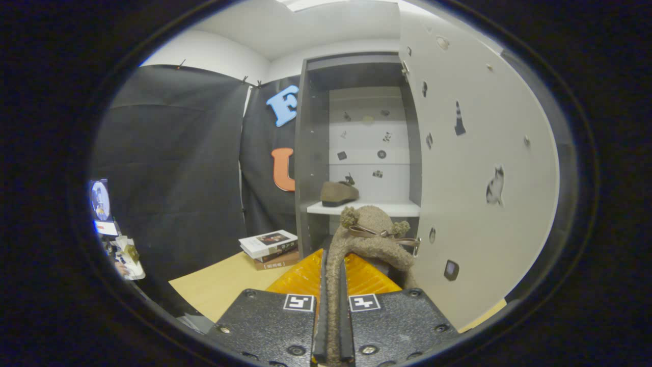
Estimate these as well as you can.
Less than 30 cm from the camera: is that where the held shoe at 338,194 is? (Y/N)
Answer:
N
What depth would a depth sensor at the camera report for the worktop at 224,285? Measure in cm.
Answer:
The camera is 41.6 cm from the worktop at 224,285.
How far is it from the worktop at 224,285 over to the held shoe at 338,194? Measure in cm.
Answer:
Just about 57.3 cm.
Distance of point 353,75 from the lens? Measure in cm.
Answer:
The camera is 53.9 cm from point 353,75.
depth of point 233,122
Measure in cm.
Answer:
The depth is 99.8 cm.
